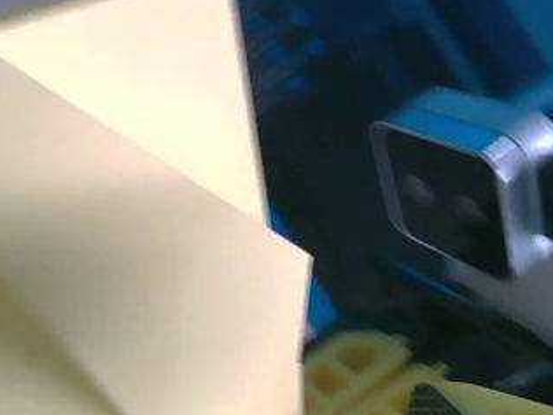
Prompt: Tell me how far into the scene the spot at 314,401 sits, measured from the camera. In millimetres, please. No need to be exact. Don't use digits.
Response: one hundred eighty-nine millimetres

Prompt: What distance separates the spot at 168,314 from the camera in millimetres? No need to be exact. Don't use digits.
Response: one hundred thirty-one millimetres

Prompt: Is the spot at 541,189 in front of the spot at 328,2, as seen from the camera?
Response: yes

